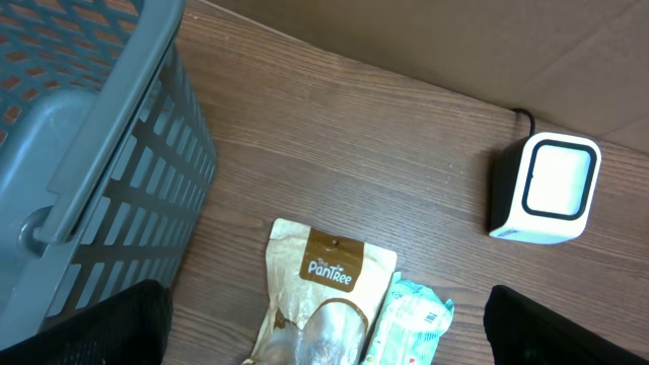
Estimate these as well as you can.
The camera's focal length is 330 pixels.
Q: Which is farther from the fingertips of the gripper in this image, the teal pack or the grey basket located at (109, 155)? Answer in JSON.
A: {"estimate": "teal pack"}
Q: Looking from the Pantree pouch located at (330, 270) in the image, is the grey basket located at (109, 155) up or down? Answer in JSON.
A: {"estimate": "up"}
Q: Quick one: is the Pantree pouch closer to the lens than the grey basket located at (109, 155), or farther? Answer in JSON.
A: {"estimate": "farther"}
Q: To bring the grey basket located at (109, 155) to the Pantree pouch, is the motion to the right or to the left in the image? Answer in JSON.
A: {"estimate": "right"}
